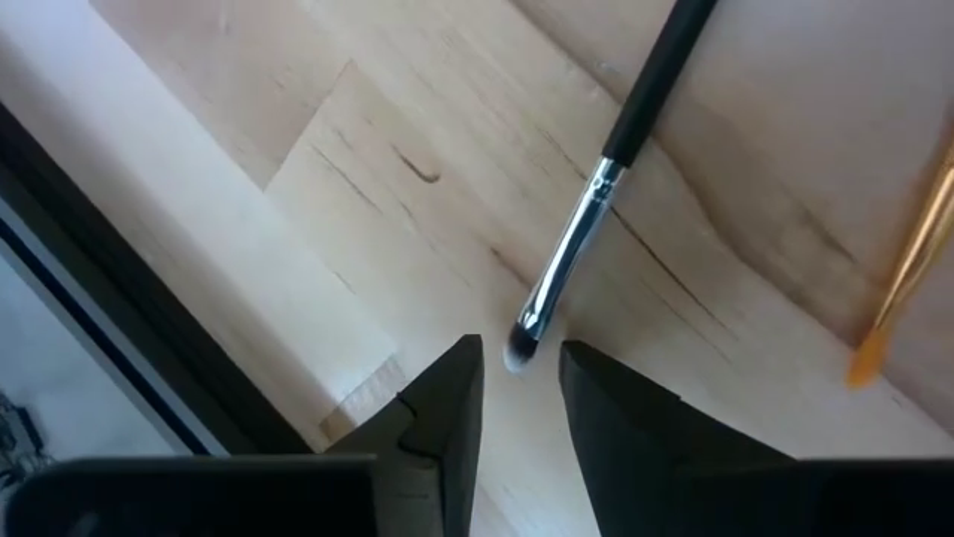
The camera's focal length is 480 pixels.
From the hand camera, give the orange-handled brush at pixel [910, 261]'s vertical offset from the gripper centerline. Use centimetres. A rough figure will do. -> 3 centimeters up
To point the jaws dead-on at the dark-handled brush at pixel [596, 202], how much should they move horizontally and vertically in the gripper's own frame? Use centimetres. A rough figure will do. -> 1 centimeter right, 4 centimeters up
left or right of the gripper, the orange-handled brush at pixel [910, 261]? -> right
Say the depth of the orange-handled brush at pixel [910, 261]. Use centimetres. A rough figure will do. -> 8 centimeters
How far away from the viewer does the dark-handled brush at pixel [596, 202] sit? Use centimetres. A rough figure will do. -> 9 centimeters
